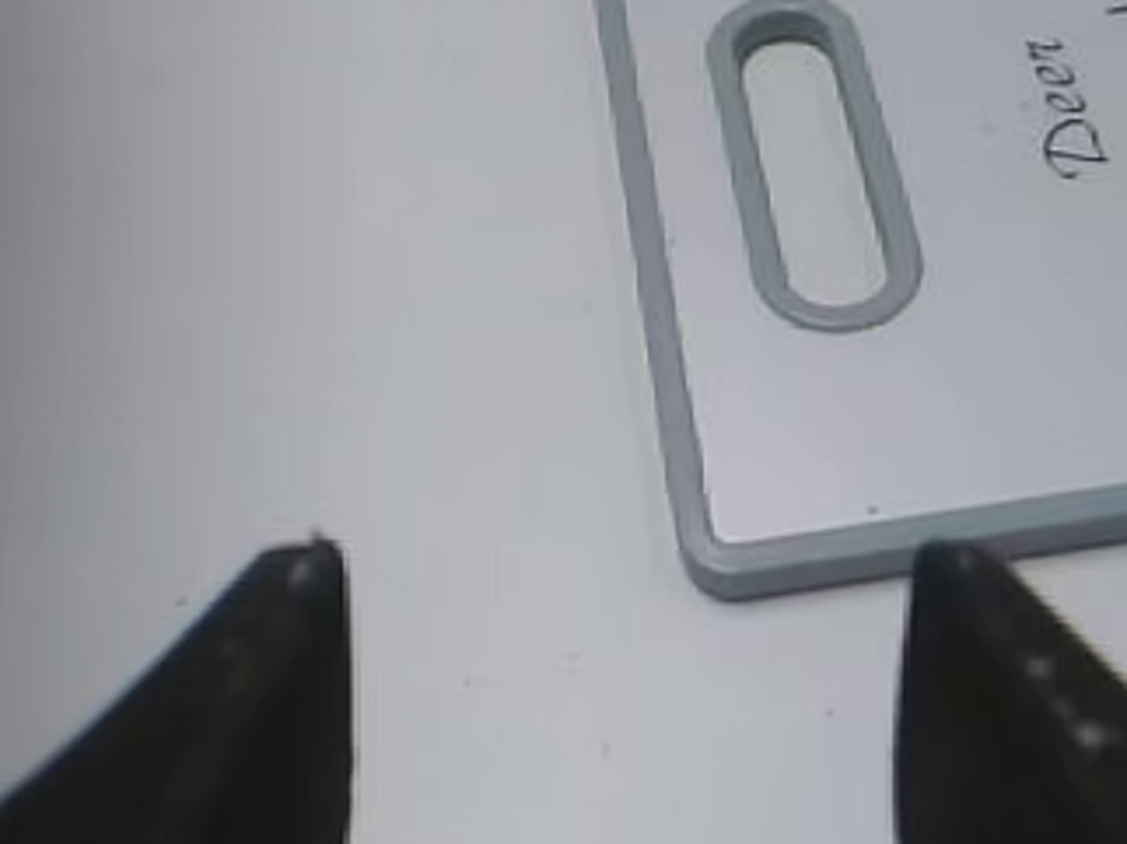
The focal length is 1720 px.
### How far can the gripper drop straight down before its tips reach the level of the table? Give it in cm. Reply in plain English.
I'd estimate 21.9 centimetres.

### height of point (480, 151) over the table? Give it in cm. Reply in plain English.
It's 0.0 centimetres up.

